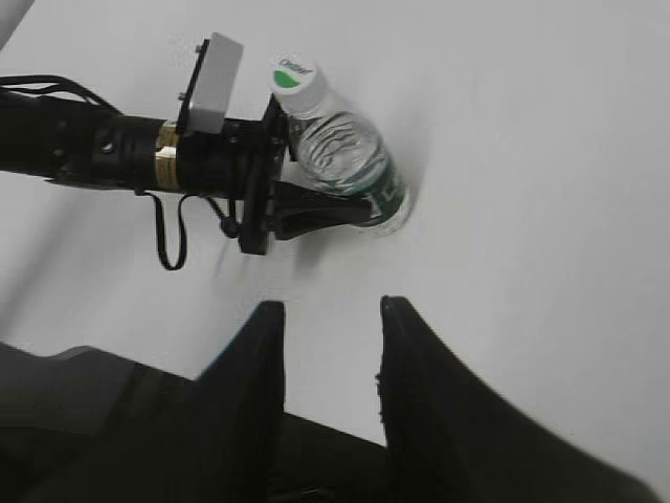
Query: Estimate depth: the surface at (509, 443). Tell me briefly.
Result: Approximately 6.6 cm.
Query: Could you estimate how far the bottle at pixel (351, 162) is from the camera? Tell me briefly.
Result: Somewhere near 34.0 cm.
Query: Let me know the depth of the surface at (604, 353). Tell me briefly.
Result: Roughly 33.0 cm from the viewpoint.
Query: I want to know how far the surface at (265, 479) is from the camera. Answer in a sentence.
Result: I'd estimate 10.1 cm.
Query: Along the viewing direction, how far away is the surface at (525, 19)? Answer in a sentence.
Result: I'd estimate 47.3 cm.
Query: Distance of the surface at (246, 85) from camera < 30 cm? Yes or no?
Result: No.
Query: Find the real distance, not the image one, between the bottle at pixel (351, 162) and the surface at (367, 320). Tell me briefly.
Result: 12.8 cm or so.
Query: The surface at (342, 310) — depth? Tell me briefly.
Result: Approximately 40.6 cm.
